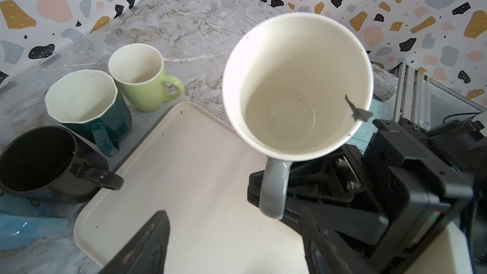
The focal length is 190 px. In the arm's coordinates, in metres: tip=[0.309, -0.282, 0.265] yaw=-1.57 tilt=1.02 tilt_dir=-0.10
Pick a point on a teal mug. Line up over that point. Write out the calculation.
Teal mug: at (86, 104)
Going straight down, the gripper lands at: (207, 233)
Offset right in the image: about -0.203 m
Offset up in the image: about 0.160 m
Image right, in the arm's axes = (cos(yaw), sin(yaw)) = (cos(-1.57), sin(-1.57)) = (0.001, -1.000)
Image up, in the arm's axes = (-sin(yaw), cos(yaw)) = (1.000, 0.001)
Move = offset right * image right + offset up * image up = -0.203 * (0.001, -1.000) + 0.160 * (1.000, 0.001) = (0.160, 0.203) m
New position = tip + move = (0.309, -0.282) + (0.160, 0.203) = (0.469, -0.079) m
Length of the move = sqrt(0.160^2 + 0.203^2) = 0.258 m
Lined up already (within 0.02 m)? 0.258 >= 0.02, so no
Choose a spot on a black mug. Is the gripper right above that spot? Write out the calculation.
Black mug: at (50, 167)
Going straight down, the gripper lands at: (207, 233)
Offset right in the image: about -0.238 m
Offset up in the image: about 0.078 m
Image right, in the arm's axes = (cos(yaw), sin(yaw)) = (cos(-1.57), sin(-1.57)) = (0.001, -1.000)
Image up, in the arm's axes = (-sin(yaw), cos(yaw)) = (1.000, 0.001)
Move = offset right * image right + offset up * image up = -0.238 * (0.001, -1.000) + 0.078 * (1.000, 0.001) = (0.078, 0.238) m
New position = tip + move = (0.309, -0.282) + (0.078, 0.238) = (0.387, -0.044) m
Length of the move = sqrt(0.078^2 + 0.238^2) = 0.250 m
Lined up (within 0.02 m)? 0.250 >= 0.02, so no
